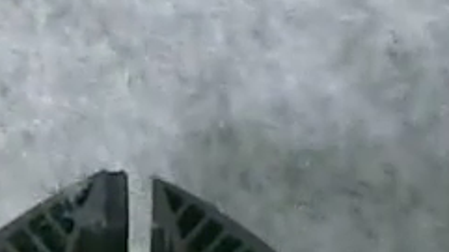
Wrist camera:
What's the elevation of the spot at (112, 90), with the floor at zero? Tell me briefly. It's 0.000 m up.
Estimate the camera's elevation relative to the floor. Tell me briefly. It's 0.157 m up.
